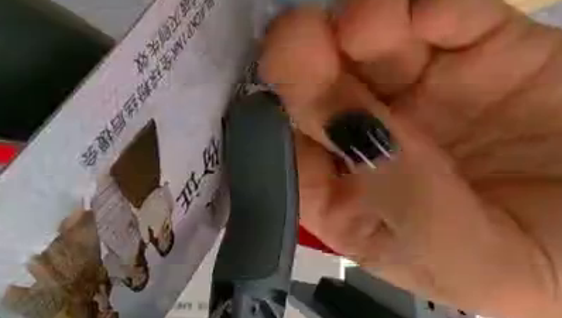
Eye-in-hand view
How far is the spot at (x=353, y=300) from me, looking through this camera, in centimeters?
about 114.3 centimeters
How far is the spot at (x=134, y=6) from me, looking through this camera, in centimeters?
about 192.5 centimeters
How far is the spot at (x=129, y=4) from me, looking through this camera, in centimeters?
about 191.3 centimeters
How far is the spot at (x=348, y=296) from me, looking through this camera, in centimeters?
about 115.9 centimeters
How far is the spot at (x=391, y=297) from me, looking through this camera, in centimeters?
about 110.9 centimeters
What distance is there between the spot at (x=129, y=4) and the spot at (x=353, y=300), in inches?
about 48.4 inches
